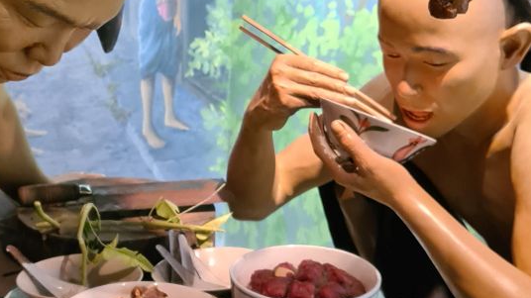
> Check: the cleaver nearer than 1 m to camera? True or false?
false
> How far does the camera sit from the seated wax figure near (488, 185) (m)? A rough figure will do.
Roughly 1.4 m from the viewpoint.
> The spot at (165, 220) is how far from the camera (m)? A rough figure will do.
That's 1.5 m.
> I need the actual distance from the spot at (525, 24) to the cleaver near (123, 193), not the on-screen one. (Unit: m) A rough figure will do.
roughly 0.6 m
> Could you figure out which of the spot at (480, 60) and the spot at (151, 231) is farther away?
The spot at (151, 231) is further away.
